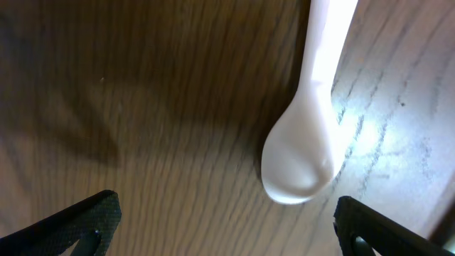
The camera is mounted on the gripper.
Gripper needs to go left or right to reach the white spoon?
(A) left (B) right
B
Gripper-frame vertical error to the white spoon?
(A) 2.4 centimetres up (B) 2.4 centimetres down
A
Along the viewing direction, how far away is the white spoon?
(A) 19.5 centimetres (B) 39.2 centimetres (C) 78.8 centimetres (D) 9.7 centimetres
D
